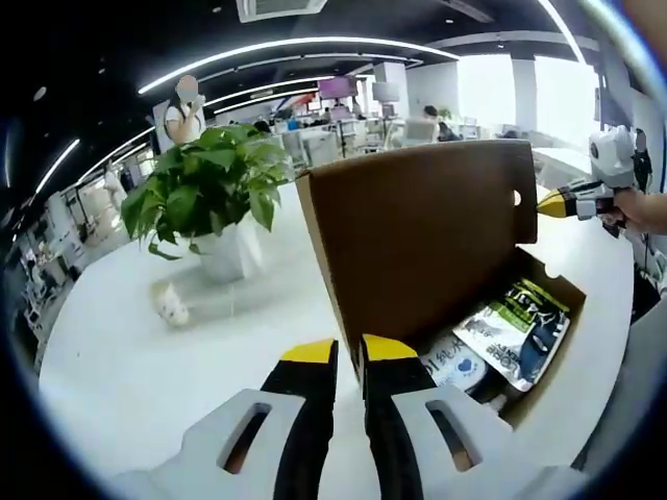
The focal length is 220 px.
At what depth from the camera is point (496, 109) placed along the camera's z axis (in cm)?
332.4

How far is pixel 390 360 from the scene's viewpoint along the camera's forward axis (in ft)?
0.267

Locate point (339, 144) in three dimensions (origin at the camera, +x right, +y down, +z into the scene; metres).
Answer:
(-0.056, -1.603, 3.404)

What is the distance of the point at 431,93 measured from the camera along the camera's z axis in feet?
15.088

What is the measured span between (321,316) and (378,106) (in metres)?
3.887

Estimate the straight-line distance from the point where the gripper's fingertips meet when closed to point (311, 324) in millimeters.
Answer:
216

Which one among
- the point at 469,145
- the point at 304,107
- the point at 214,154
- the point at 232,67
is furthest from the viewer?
the point at 304,107

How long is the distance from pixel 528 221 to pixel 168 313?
0.601 metres

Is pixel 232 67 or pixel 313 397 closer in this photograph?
pixel 313 397

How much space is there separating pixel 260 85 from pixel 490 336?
6910mm

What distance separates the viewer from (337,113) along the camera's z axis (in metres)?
2.982

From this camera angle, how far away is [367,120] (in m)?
4.419

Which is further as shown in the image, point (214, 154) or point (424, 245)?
point (214, 154)

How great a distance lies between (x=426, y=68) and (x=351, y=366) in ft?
22.051

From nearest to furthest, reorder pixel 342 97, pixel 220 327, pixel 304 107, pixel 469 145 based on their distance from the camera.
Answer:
pixel 469 145 < pixel 220 327 < pixel 342 97 < pixel 304 107

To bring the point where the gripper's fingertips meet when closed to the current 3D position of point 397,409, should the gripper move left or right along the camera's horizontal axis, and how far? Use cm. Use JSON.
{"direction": "right", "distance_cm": 1.9}

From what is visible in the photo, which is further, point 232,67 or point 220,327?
point 232,67

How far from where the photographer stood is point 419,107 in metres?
5.125

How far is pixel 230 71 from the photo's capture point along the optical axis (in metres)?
3.219

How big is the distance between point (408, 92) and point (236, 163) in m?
6.801

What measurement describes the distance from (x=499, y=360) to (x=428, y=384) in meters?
0.172

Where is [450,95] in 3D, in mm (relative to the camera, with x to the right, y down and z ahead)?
(2688, -3646, 4142)

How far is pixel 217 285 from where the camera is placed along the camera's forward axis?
0.417 metres

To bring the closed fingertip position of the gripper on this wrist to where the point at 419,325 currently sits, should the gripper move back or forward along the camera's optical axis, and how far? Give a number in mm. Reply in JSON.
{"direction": "forward", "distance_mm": 74}

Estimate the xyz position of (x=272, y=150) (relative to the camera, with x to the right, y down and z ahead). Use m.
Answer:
(-0.149, -0.194, 0.428)

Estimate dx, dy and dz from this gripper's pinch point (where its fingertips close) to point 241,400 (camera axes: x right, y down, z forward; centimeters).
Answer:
(-3.1, 0.2, -7.1)

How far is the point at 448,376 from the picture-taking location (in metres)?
0.166
